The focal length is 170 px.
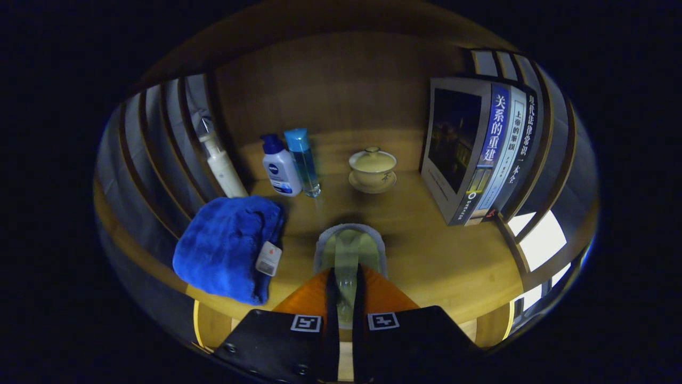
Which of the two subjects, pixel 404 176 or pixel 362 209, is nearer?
pixel 362 209

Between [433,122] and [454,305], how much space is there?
12.48 inches

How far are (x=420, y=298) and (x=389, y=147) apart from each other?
307 mm

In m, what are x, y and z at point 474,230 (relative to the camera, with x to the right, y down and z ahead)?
(0.206, 0.058, 0.219)

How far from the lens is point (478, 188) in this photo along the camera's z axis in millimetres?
175

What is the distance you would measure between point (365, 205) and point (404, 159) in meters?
0.15

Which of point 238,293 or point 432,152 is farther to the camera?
point 432,152

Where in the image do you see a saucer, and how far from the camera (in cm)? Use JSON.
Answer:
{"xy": [372, 190], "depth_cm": 30.4}

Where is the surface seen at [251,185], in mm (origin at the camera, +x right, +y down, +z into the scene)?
(-232, -39, 388)

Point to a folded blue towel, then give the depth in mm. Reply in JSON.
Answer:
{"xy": [226, 245], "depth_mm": 166}

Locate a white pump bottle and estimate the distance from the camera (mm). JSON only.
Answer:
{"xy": [224, 168], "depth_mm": 267}

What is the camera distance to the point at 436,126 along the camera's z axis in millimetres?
240

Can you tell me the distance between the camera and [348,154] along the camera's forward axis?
34.9 centimetres

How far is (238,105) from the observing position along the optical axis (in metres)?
0.26

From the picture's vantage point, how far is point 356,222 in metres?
0.27

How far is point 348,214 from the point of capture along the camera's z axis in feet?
0.93

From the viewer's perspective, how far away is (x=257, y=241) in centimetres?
18.6

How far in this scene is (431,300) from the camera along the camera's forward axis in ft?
0.50

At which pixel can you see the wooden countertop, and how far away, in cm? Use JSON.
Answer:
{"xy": [426, 250], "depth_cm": 20.9}

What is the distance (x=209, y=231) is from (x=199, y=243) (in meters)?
0.03

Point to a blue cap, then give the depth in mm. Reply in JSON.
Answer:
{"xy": [272, 145], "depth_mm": 257}

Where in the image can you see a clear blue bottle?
[303,160]

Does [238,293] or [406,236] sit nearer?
[238,293]
